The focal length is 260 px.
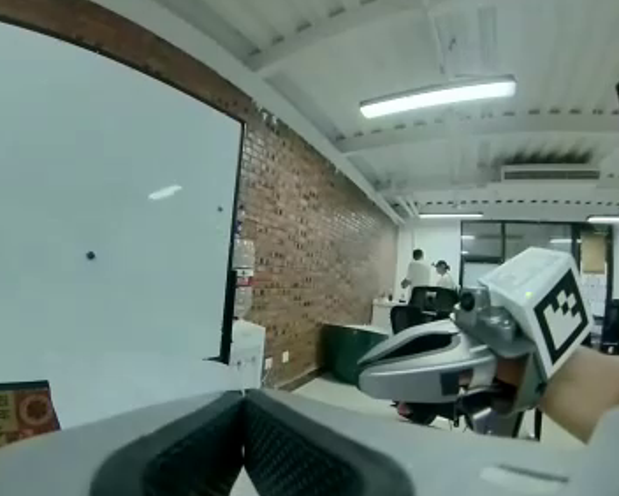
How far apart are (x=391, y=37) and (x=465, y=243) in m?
5.171

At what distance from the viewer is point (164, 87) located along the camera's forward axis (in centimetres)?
63.4

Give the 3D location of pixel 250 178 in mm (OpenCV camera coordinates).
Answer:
(-405, -501, 1835)

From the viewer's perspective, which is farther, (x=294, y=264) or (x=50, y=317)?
(x=294, y=264)

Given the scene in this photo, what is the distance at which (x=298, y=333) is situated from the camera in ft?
7.804

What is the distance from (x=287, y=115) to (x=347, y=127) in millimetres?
1108

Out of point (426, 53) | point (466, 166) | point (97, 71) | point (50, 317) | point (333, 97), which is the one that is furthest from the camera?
point (466, 166)

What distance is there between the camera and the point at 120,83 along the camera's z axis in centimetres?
52.1

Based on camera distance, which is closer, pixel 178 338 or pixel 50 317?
pixel 50 317

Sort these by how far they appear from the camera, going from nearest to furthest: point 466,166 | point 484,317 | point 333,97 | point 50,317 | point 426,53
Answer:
point 484,317 → point 50,317 → point 426,53 → point 333,97 → point 466,166

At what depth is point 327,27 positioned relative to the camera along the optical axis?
1.584 metres

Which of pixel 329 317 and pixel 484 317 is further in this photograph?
pixel 329 317

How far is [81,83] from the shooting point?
1.429 ft

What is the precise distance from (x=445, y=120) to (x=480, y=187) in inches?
69.73

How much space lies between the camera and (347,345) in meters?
2.723

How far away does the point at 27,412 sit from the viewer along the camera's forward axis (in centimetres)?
38.2

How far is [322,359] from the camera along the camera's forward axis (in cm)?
286.1

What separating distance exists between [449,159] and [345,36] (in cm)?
282.1

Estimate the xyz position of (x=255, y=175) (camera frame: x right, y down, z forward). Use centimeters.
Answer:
(-37.7, -54.0, 189.1)

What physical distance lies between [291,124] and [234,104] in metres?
0.734

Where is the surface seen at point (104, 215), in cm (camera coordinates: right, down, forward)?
(-47.1, -8.6, 50.2)

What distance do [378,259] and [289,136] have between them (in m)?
3.151

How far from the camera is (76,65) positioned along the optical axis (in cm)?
41.8
